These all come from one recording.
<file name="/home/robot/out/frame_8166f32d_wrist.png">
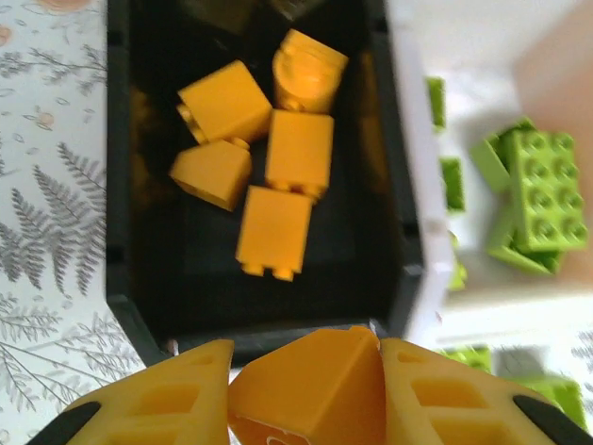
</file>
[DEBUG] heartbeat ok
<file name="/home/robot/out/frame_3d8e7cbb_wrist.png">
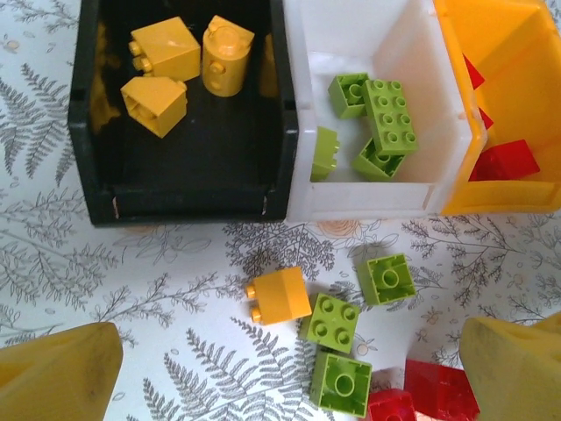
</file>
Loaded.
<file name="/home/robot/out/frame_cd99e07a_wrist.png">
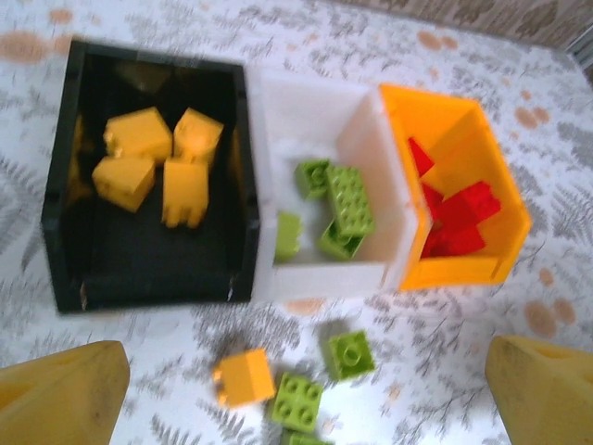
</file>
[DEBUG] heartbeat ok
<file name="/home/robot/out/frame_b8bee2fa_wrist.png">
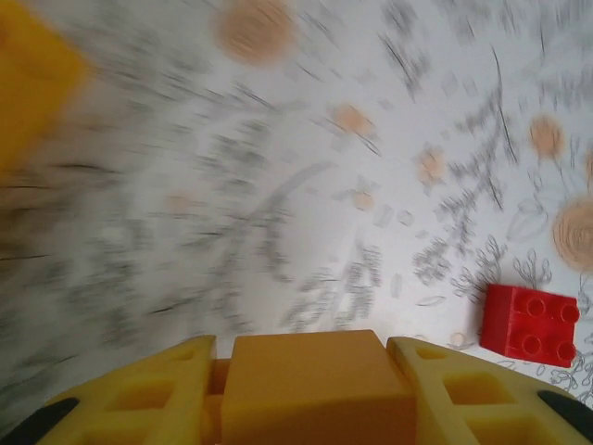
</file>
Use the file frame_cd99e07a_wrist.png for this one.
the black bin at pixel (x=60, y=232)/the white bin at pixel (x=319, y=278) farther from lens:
the white bin
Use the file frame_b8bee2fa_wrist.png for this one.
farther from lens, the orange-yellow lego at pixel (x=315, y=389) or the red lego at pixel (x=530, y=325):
the red lego
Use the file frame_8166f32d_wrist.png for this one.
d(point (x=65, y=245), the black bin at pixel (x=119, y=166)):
10.2 centimetres
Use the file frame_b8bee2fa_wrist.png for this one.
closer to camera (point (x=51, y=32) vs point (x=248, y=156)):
point (x=51, y=32)
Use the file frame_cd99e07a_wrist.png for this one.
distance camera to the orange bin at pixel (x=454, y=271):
31.3 centimetres
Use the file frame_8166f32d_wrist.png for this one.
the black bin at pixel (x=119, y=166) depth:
14.2 centimetres
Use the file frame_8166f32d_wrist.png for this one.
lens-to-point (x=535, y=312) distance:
17.6 centimetres
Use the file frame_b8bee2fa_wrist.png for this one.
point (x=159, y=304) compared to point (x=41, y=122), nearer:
point (x=41, y=122)
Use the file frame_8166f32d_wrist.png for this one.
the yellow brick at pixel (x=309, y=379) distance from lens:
8.2 centimetres
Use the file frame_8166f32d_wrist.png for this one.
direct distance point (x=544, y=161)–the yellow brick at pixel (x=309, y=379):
18.5 centimetres
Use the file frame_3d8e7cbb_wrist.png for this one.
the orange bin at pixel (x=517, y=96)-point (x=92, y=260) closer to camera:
point (x=92, y=260)
